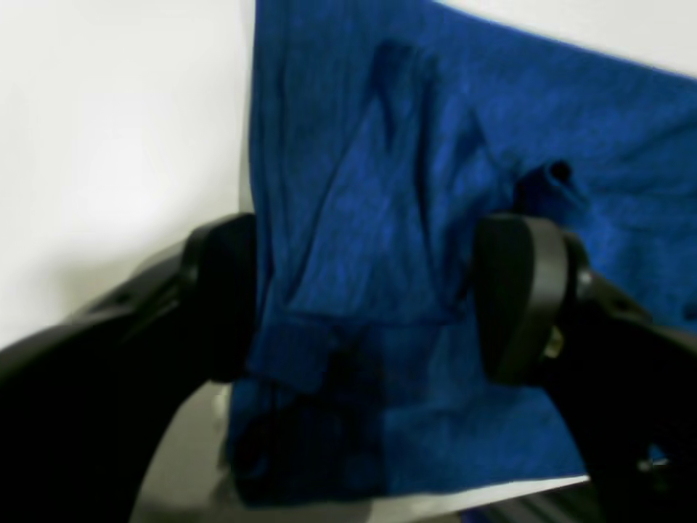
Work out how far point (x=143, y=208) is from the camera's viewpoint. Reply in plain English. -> Seen from the camera, point (x=143, y=208) lies at a depth of 109 mm.
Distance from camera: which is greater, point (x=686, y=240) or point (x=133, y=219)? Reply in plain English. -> Between point (x=686, y=240) and point (x=133, y=219), the greater distance from the camera belongs to point (x=686, y=240).
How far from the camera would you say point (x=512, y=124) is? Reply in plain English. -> In camera coordinates, point (x=512, y=124) has a depth of 145 mm.
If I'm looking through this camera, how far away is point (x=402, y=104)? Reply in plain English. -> Seen from the camera, point (x=402, y=104) lies at a depth of 127 mm.
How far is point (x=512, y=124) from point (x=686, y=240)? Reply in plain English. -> A straight line from point (x=512, y=124) to point (x=686, y=240) would be 110 mm long.
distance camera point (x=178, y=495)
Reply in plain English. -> Measured from the camera, point (x=178, y=495) is 117 mm away.
